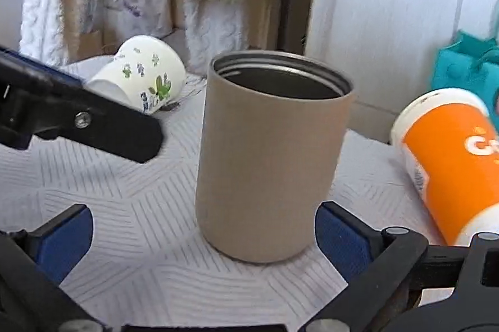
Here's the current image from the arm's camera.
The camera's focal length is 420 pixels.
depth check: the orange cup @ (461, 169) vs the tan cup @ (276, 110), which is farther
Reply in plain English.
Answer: The orange cup is the more distant one.
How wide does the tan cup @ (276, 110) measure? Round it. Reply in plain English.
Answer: Just about 7 cm.
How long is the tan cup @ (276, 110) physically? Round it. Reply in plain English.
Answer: 12 cm, roughly.
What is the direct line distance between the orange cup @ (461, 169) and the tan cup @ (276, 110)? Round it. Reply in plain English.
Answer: Just about 15 cm.
